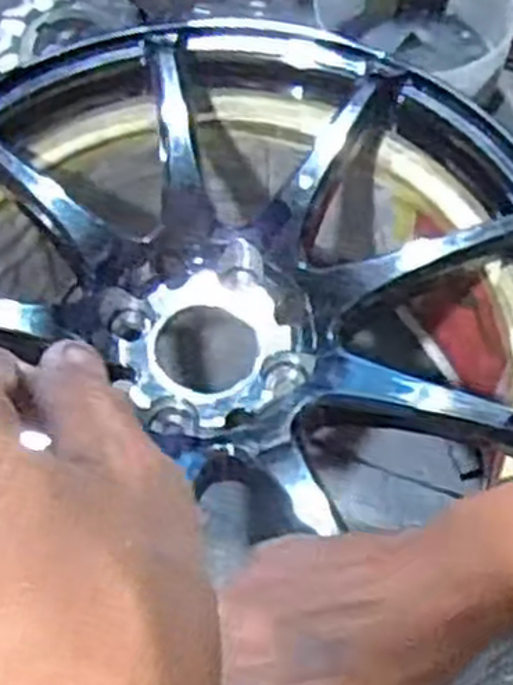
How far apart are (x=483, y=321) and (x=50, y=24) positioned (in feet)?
1.655

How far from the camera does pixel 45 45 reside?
2.874ft

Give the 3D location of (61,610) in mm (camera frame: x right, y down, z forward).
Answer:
(-27, 37, 133)

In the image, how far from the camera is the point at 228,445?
515 mm

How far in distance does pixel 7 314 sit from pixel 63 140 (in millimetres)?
153

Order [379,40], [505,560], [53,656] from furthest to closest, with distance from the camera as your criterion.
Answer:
[379,40], [505,560], [53,656]

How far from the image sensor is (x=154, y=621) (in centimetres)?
13.9

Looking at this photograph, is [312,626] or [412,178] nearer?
[312,626]

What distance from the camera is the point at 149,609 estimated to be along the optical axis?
0.459 ft

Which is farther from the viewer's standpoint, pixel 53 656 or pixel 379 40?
pixel 379 40

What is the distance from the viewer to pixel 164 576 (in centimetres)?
14.9

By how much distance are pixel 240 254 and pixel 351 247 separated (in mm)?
191

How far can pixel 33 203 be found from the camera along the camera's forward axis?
0.583 m

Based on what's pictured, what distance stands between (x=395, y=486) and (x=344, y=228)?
201 mm

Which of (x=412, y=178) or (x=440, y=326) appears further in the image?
(x=440, y=326)

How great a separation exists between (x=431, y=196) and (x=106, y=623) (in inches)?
20.64

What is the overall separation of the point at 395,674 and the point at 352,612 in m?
0.028

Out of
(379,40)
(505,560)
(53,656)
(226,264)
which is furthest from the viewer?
(379,40)

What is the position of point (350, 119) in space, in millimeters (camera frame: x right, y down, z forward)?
(58, -138, 609)

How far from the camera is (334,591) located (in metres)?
0.376

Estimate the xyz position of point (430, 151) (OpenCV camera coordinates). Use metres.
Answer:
(0.109, -0.119, 0.616)

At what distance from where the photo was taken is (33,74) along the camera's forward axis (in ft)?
2.038

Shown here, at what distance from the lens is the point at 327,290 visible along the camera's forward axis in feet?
1.817
